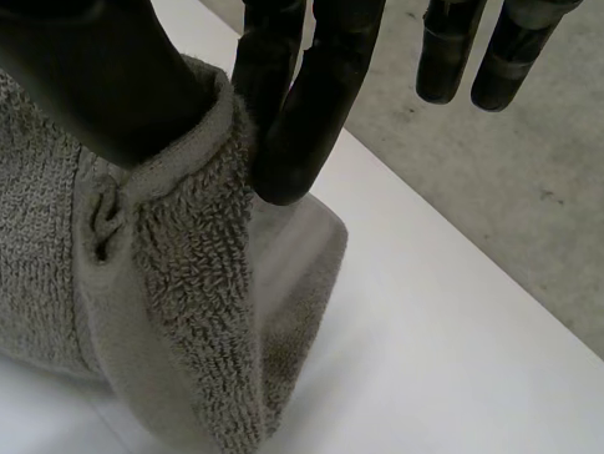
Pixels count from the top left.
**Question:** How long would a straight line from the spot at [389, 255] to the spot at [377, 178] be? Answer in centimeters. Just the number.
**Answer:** 15.9

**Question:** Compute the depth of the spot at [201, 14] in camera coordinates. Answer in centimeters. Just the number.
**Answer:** 74.0

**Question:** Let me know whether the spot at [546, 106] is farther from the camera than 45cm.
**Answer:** yes

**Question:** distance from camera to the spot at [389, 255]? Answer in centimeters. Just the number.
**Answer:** 51.0

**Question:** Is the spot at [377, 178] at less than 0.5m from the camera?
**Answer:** no

